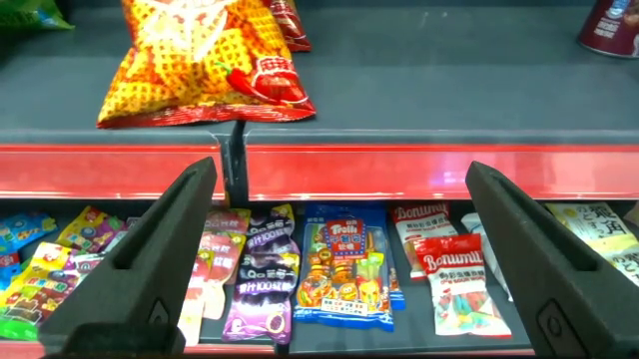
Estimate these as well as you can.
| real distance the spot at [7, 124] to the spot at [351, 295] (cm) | 39.4 |
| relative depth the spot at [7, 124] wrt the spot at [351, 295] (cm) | -24.9 |
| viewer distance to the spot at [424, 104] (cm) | 22.5 |
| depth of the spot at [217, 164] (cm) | 19.8 |
